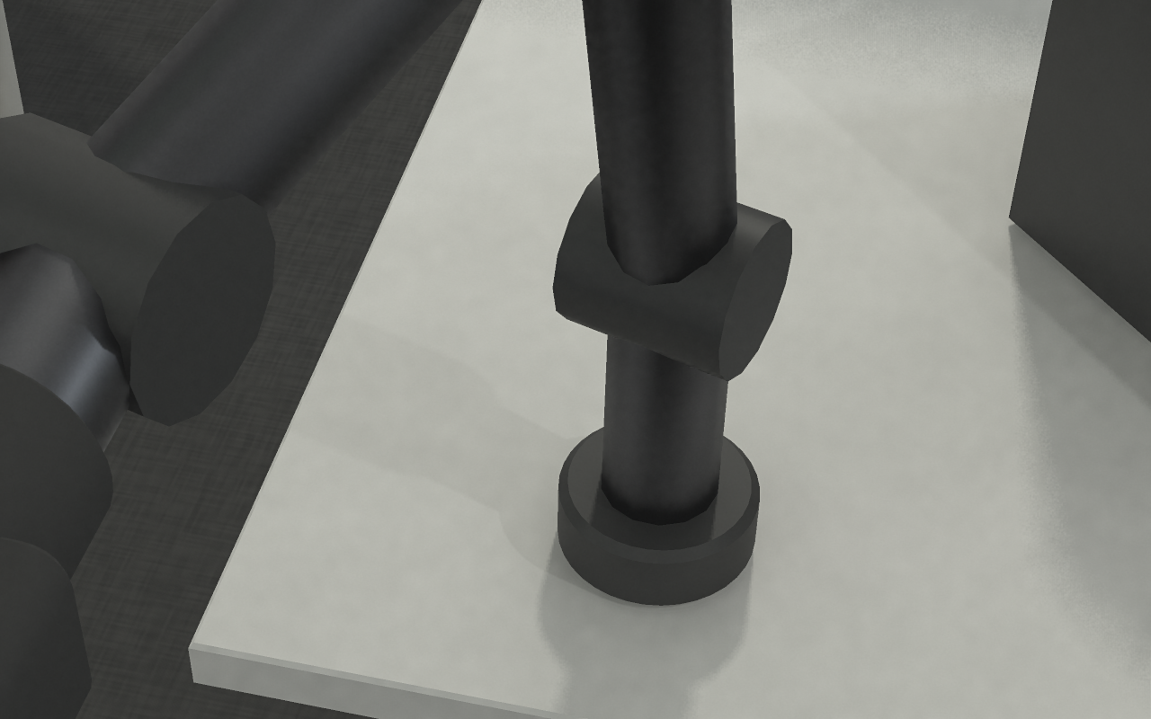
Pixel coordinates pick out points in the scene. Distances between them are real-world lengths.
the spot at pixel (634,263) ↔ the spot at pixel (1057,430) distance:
11.5 inches
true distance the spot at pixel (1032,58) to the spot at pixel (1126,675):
17.4 inches
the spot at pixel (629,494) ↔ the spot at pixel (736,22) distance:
16.8 inches
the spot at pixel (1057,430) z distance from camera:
40.5 inches
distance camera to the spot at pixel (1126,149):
40.7 inches
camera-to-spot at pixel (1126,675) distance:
36.3 inches
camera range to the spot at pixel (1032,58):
48.9 inches
